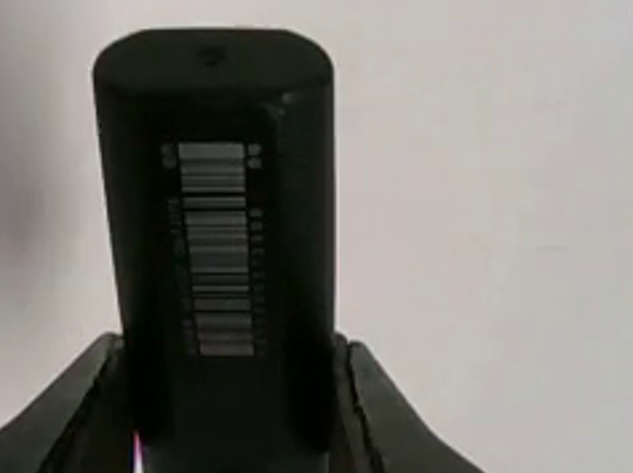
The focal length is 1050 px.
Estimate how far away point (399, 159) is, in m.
0.27
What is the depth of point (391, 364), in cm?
30.0
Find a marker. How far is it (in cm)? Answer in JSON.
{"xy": [215, 113], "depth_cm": 10.7}
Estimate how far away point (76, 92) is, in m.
0.23
